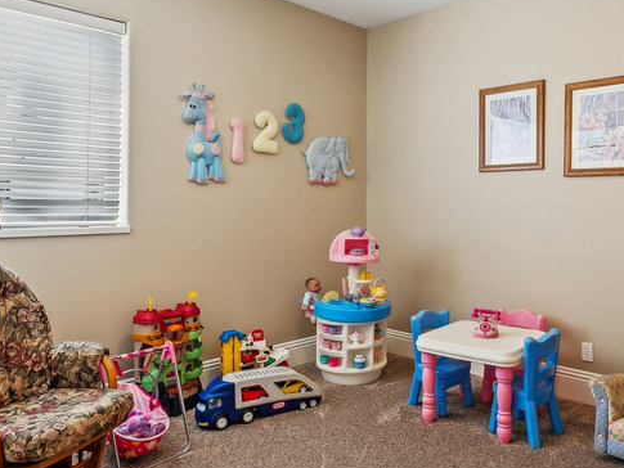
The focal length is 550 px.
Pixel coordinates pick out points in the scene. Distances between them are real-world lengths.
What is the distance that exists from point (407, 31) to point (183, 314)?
2663 millimetres

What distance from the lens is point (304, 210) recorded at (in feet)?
13.8

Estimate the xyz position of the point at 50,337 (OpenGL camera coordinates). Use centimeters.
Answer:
(-109, -44, -256)

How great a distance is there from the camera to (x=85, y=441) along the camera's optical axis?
6.97ft

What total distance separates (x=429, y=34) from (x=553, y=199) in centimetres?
161

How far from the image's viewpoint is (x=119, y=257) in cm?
335

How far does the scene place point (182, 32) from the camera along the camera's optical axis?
3532 mm

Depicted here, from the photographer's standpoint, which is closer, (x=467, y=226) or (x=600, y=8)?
(x=600, y=8)

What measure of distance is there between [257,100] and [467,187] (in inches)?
62.7

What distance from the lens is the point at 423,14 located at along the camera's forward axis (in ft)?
13.4

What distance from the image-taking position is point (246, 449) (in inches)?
112

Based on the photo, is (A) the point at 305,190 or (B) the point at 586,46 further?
(A) the point at 305,190

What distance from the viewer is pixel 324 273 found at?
4.37 m

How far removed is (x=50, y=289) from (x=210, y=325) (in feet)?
3.21

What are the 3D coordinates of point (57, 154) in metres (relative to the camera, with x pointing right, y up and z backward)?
(-1.34, 0.43, -3.17)

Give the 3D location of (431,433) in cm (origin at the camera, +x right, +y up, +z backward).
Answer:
(65, -105, -289)

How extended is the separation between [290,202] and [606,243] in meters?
2.18

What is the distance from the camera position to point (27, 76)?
3.06 meters

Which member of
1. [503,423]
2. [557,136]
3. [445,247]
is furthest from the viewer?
[445,247]

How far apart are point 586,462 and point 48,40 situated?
3447 millimetres

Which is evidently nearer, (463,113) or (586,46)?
(586,46)

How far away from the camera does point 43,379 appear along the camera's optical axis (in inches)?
97.9

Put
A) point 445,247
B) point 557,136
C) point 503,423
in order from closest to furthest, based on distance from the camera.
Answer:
point 503,423 → point 557,136 → point 445,247
